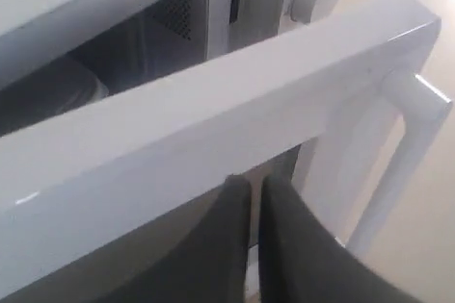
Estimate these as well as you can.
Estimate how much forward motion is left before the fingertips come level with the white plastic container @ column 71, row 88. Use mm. 226 mm
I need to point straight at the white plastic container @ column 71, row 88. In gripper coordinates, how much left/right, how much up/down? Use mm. 140 mm to the left; 42 mm down
